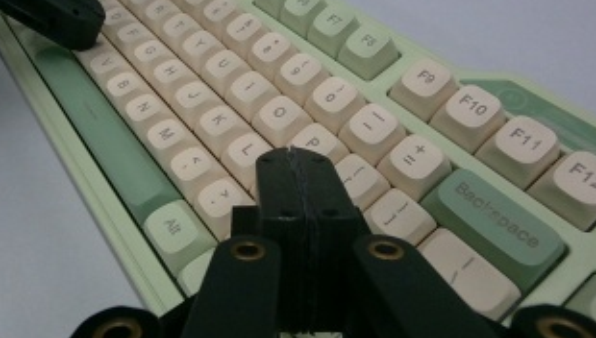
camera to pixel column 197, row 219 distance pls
138 mm.
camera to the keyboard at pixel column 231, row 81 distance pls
169 mm.
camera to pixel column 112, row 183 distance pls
153 mm.
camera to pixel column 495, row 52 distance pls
210 mm.
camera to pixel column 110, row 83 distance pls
173 mm.
